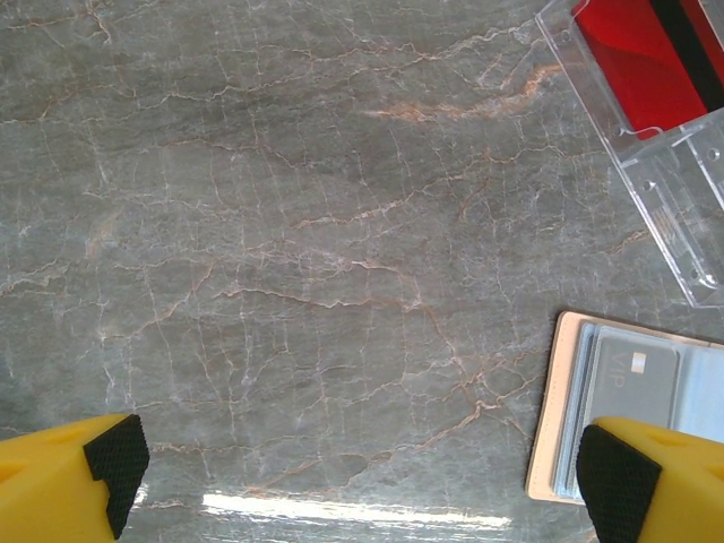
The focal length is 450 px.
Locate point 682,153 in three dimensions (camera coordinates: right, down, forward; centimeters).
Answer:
(19.7, -7.2, 26.6)

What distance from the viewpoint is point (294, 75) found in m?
0.225

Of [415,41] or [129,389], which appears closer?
[129,389]

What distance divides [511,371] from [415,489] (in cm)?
8.1

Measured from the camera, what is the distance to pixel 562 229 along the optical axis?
251 millimetres

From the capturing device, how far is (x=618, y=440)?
0.265 ft

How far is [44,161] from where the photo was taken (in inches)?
8.03

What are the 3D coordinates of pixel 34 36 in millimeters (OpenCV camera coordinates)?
(-149, -109, 204)

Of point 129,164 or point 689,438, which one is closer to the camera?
point 689,438

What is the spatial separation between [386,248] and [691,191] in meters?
0.194

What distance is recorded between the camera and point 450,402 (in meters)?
0.238

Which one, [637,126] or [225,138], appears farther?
[637,126]

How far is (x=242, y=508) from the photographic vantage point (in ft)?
0.712

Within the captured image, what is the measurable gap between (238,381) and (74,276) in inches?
3.57

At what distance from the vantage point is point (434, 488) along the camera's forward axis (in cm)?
23.5

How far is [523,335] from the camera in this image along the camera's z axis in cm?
24.6

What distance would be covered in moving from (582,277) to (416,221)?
0.338 feet
